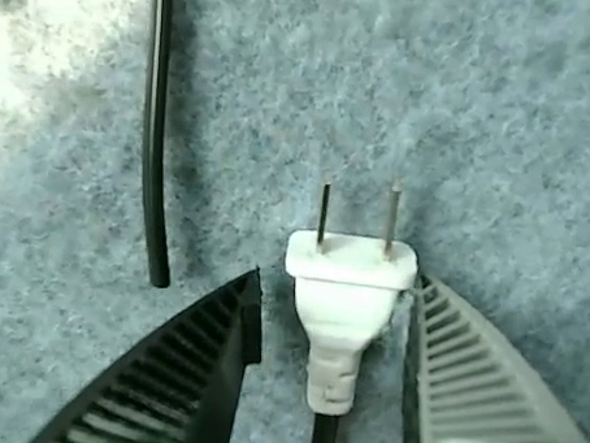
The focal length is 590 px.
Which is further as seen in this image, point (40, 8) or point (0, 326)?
point (0, 326)

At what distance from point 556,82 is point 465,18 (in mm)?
20

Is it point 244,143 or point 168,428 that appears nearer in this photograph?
point 168,428

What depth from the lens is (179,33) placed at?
10.8 cm

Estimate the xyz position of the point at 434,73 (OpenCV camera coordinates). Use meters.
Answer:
(0.026, -0.027, 0.107)

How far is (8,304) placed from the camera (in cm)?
13.0

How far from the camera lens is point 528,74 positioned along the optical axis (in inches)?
4.16

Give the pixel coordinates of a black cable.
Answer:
(156, 88)

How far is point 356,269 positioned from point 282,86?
0.04 meters

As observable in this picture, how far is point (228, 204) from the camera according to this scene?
11.8cm

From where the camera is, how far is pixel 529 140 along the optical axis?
11.0 centimetres

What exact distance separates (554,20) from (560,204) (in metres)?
0.03

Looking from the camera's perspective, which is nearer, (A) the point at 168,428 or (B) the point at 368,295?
(A) the point at 168,428

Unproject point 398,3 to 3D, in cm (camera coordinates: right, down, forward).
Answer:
(1.8, -3.9, 10.3)

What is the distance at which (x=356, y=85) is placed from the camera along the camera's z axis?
4.27 inches

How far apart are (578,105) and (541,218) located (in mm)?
22

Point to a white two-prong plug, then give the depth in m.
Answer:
[347, 276], 0.114 m

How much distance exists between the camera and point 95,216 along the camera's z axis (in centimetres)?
12.1

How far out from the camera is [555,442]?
3.11 inches
